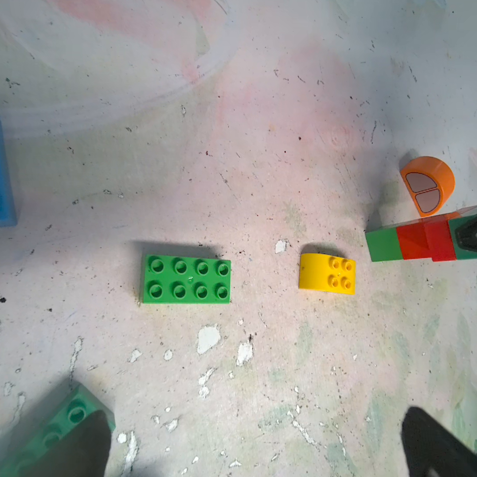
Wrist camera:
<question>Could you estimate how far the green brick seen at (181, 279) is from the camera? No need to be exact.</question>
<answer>21 centimeters from the camera.</answer>
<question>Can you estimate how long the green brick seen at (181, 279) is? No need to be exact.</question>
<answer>About 6 centimeters.</answer>
